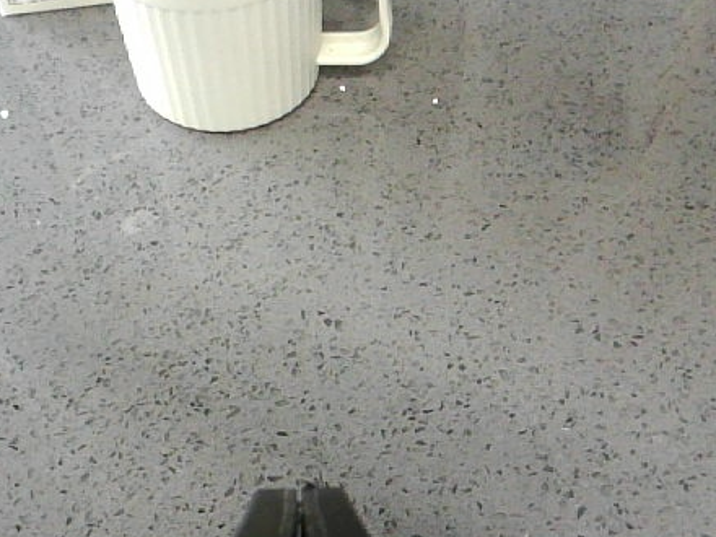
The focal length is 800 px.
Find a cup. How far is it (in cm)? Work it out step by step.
Location: (227, 56)
Endpoints: (129, 56), (376, 56)
Span in pixels = 376 - 129 = 247 px
Actual span ≈ 9.6 cm
Depth = focal length × actual span / span in pixels = 800 × 9.6 / 247 = 31.1 cm
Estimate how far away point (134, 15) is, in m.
0.281
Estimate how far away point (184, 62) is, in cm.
28.8
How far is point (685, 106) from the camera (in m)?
0.312
